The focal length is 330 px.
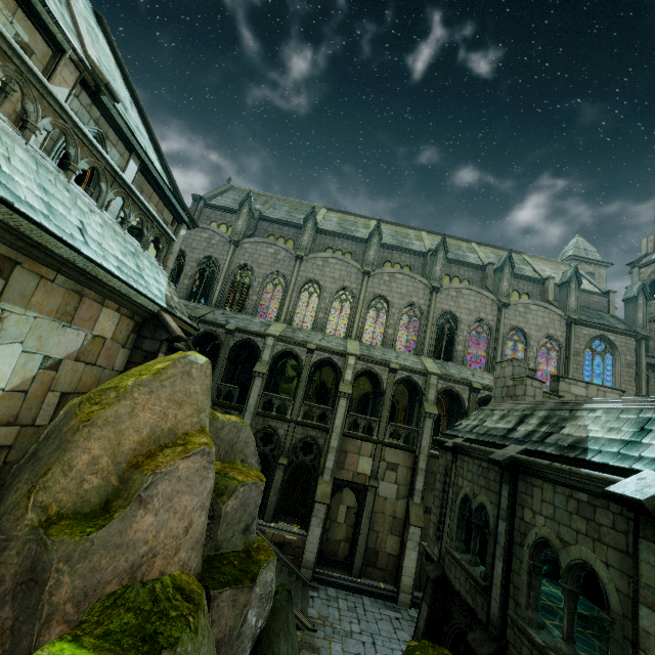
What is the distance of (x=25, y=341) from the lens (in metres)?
5.40

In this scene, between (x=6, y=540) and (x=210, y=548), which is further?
(x=210, y=548)

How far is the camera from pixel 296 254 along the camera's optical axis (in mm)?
28031

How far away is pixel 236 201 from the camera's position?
3600 centimetres

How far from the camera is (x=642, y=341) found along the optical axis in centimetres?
2769

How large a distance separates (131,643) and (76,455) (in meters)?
2.61

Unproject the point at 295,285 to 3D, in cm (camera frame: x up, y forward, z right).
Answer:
(362, 2788, -274)

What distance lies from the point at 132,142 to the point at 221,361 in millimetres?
15105

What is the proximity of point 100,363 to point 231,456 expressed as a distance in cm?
363

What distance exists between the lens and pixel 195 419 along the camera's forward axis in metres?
6.43

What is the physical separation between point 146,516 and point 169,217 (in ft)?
42.8

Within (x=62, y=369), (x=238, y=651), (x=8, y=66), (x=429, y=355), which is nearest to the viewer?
(x=8, y=66)

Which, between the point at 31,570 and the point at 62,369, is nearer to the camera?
the point at 31,570

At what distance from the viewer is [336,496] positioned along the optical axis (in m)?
21.5

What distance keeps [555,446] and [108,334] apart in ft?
35.4

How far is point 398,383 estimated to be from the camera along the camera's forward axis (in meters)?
26.3

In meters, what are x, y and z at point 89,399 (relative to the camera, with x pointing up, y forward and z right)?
(-1.20, 5.46, -3.97)

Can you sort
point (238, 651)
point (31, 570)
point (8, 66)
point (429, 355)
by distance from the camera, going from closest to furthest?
1. point (31, 570)
2. point (8, 66)
3. point (238, 651)
4. point (429, 355)

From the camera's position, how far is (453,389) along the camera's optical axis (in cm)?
2375

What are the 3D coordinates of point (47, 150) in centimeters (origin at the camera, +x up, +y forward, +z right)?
(446, 827, -707)

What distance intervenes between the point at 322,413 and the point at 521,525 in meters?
34.5

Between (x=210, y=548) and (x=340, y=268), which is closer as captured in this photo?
(x=210, y=548)

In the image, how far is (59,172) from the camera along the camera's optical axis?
20.6ft
